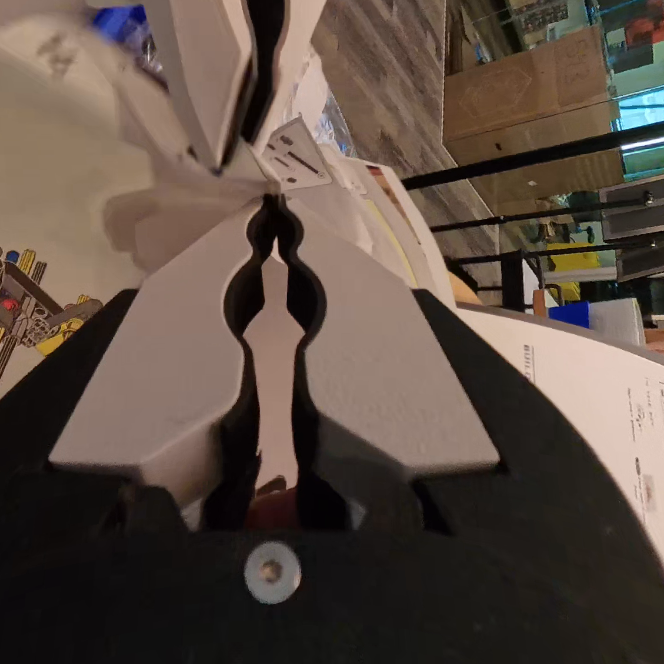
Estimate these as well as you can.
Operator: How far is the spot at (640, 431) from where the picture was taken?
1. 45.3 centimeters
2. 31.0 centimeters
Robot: 2.
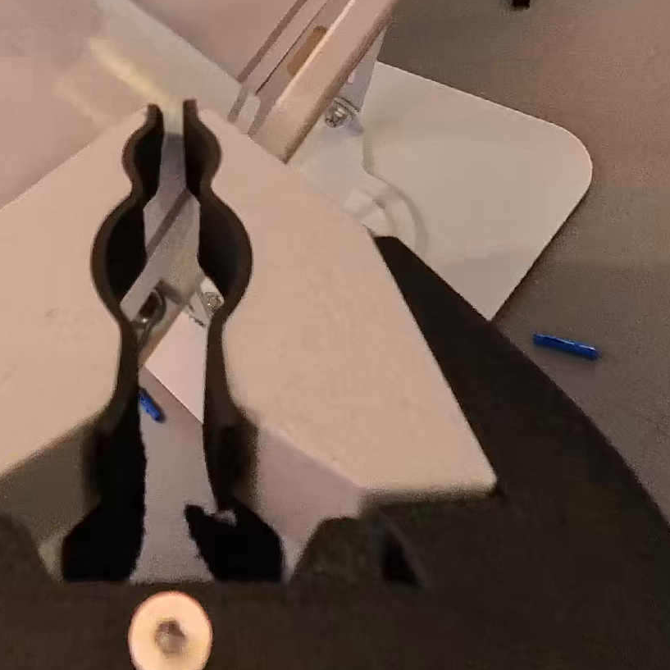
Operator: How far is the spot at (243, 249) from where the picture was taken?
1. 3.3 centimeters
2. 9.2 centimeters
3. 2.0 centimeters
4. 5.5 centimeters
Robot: 2.
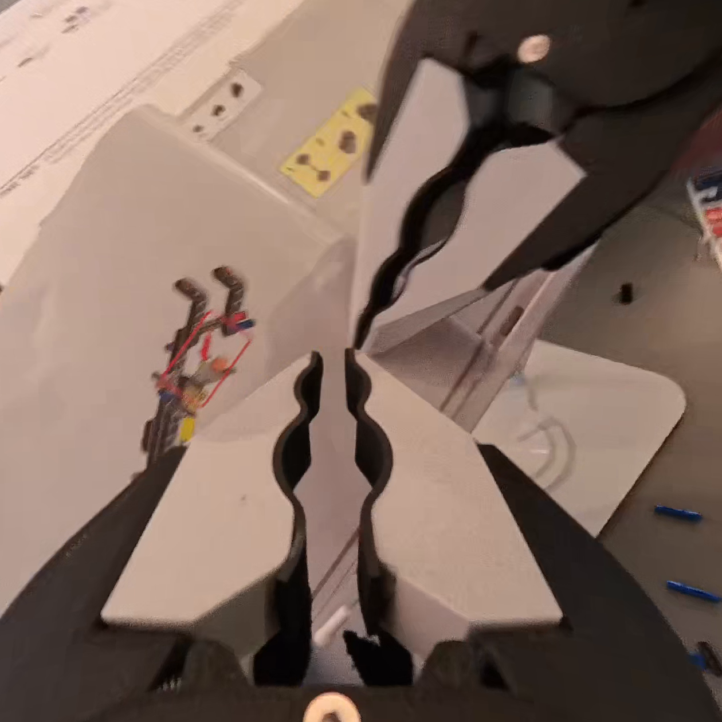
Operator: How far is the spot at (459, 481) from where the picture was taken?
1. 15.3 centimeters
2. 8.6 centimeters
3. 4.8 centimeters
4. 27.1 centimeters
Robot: 2.
